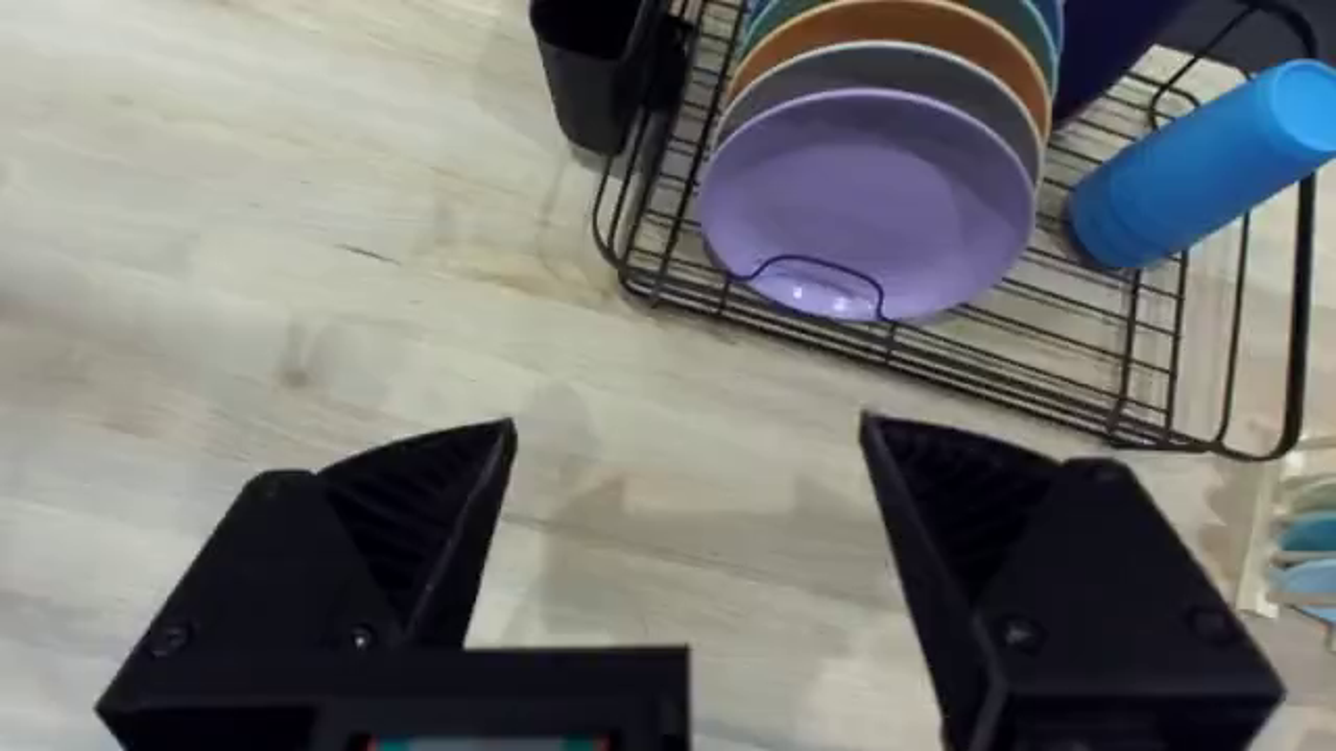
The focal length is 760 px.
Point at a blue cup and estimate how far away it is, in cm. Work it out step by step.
Position in the image: (1199, 170)
Edges: (1182, 116), (1239, 216)
Size in the image = √((1239 − 1182)² + (216 − 116)²) = 115 px
Real size ≈ 6.5 cm
Depth = focal length × real size ÷ size in the image = 760 × 6.5 ÷ 115 = 43.0 cm
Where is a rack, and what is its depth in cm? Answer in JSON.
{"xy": [942, 332], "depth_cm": 50.4}
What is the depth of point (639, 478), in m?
0.455
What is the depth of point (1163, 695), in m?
0.113
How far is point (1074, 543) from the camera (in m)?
0.140
